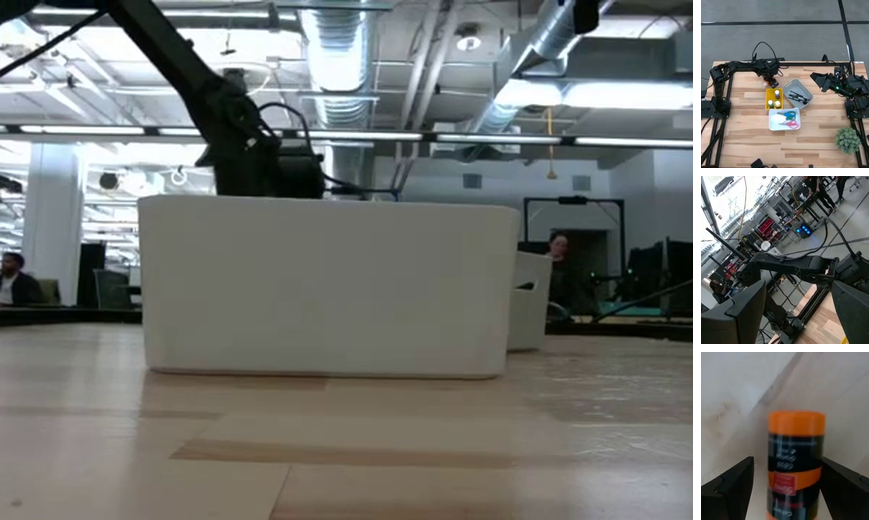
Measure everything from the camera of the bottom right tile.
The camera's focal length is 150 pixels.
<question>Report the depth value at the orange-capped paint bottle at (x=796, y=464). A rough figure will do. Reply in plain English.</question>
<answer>The camera is separated from the orange-capped paint bottle at (x=796, y=464) by 76 millimeters.</answer>
